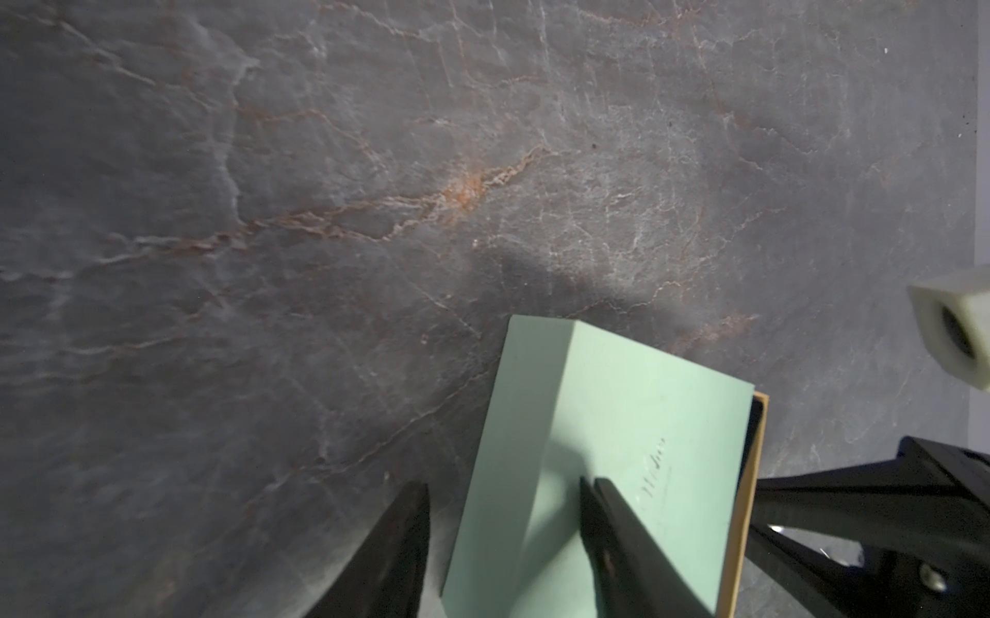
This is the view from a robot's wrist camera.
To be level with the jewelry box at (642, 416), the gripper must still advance 1.8 centimeters.
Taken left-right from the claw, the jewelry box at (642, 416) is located 4.4 centimeters to the right.
